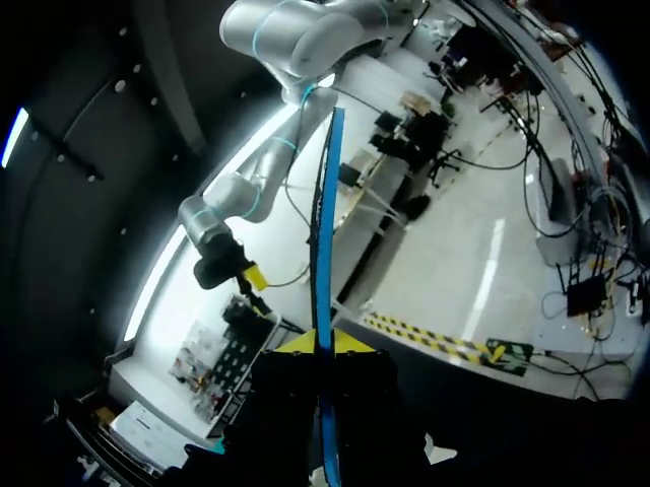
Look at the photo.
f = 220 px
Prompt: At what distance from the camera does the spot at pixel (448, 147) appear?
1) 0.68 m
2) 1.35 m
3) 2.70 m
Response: 3

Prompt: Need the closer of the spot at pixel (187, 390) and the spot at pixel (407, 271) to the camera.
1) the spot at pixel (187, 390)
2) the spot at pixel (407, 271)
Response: 2

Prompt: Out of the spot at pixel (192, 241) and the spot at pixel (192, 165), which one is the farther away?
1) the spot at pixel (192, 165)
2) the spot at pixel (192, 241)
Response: 1

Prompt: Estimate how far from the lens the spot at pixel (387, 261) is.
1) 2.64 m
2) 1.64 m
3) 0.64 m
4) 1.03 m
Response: 1

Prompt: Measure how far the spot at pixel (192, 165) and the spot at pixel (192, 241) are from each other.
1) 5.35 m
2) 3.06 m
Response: 2

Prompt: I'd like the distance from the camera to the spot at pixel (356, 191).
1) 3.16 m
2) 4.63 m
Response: 1

